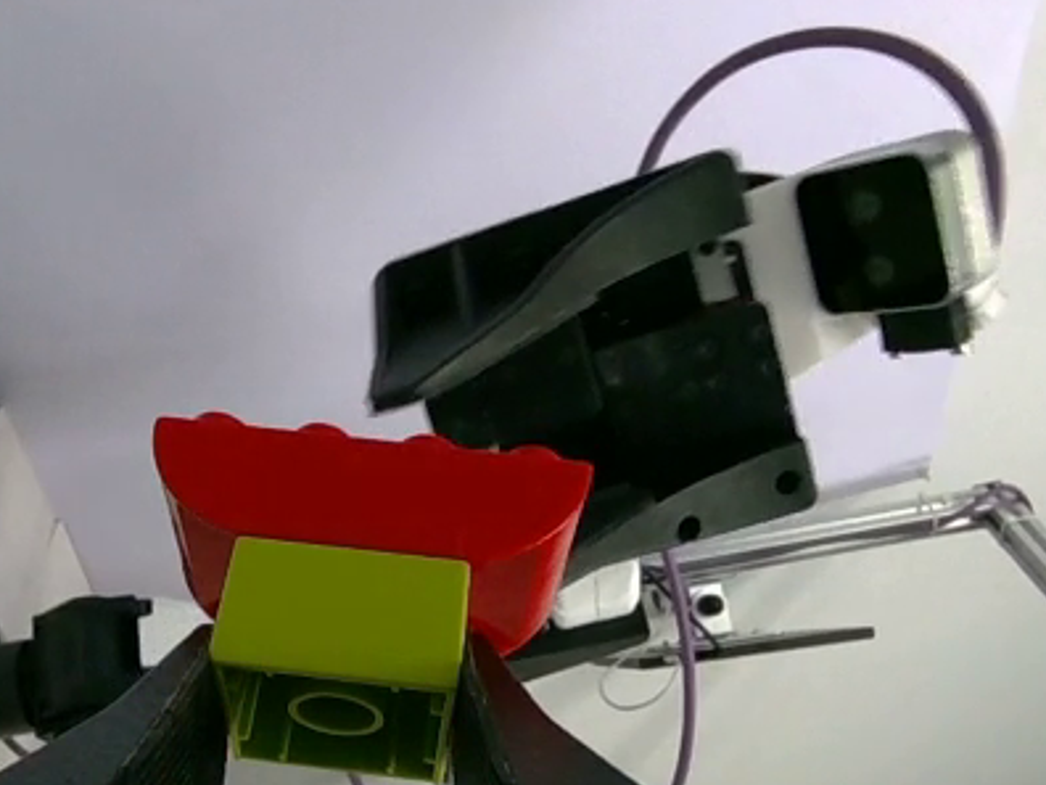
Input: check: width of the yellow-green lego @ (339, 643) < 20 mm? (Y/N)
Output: N
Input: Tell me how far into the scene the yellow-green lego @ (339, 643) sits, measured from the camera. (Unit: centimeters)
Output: 12.7 cm
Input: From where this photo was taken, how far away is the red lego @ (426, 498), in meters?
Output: 0.142 m
